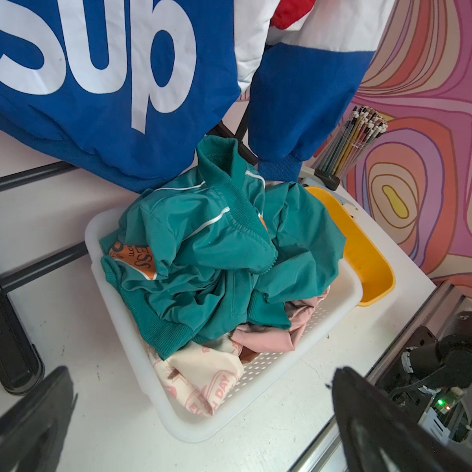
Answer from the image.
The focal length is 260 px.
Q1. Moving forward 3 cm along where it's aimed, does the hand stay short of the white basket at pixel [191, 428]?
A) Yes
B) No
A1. A

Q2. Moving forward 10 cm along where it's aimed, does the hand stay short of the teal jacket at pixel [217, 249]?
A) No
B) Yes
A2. B

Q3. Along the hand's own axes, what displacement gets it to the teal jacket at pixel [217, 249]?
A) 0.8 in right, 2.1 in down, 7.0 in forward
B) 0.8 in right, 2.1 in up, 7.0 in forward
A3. A

